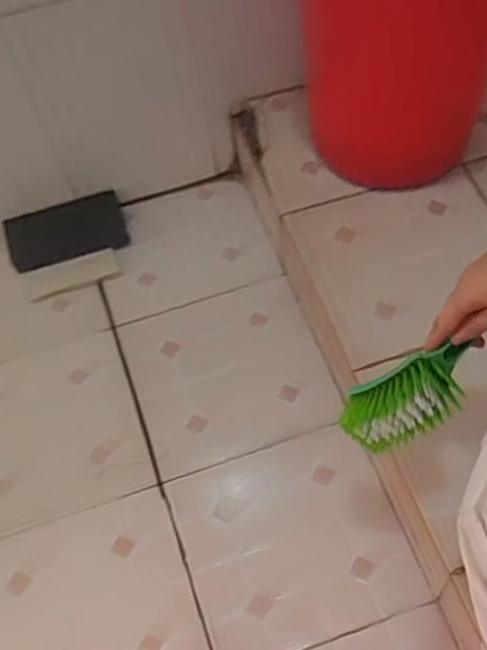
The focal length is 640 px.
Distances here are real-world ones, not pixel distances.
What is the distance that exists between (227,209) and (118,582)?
0.68 m

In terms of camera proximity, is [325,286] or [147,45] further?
[147,45]

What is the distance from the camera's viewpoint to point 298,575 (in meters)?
0.82

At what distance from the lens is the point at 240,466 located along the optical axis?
3.062ft

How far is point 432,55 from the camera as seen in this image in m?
1.24

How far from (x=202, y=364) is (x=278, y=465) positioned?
0.725 feet

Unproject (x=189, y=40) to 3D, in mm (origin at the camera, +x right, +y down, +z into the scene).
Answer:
(-78, -433, 1198)

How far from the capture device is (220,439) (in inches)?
37.98

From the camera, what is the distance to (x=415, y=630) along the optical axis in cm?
74.9

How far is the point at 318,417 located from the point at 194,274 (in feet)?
1.11

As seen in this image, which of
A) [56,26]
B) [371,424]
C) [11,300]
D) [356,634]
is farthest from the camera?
[11,300]

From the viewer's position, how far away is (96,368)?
3.483 feet

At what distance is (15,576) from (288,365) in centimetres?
50.9

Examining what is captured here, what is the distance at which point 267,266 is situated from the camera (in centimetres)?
113.9

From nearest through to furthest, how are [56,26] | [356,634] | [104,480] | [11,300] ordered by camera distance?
[356,634], [104,480], [56,26], [11,300]

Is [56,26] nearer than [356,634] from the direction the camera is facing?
No

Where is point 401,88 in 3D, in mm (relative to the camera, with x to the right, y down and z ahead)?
(287, -399, 1255)

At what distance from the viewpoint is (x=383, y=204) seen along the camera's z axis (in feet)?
3.38

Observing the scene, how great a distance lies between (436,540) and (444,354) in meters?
0.25

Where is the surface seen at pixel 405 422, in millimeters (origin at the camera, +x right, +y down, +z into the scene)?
(157, 95, 606)

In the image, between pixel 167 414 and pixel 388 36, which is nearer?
pixel 167 414

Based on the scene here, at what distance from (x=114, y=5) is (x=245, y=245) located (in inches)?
14.31

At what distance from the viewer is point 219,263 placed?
3.789 feet
